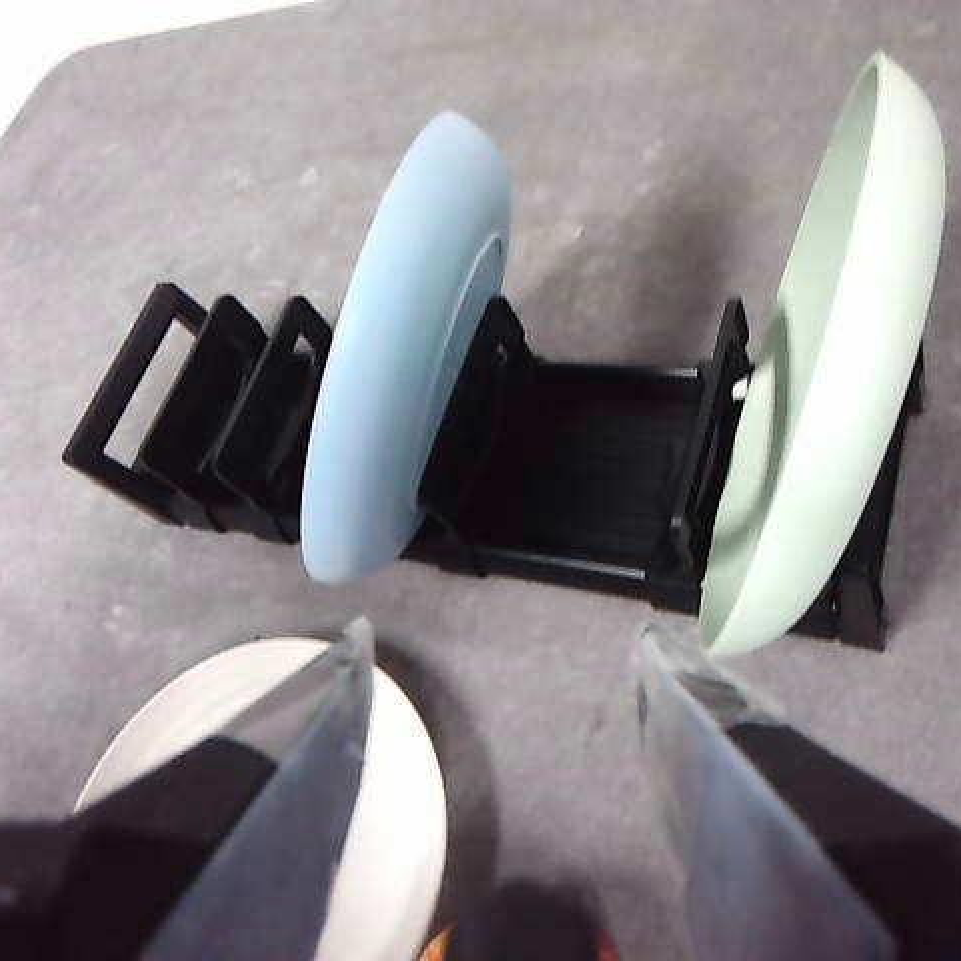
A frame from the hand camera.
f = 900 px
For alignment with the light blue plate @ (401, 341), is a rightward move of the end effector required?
No.

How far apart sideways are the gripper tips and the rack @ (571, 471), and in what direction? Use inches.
right 1.3

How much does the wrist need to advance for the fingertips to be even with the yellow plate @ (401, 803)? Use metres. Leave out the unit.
0.189

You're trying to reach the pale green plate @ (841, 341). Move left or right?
right

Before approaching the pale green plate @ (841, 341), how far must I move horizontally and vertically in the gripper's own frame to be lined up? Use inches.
right 3.1 / up 1.0

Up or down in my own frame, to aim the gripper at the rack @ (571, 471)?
down

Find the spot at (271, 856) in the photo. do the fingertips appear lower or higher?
Higher.

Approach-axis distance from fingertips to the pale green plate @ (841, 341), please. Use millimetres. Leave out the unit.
92

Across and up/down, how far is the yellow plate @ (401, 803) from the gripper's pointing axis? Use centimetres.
left 4.3 / down 19.2

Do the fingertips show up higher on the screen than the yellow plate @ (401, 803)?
Yes.

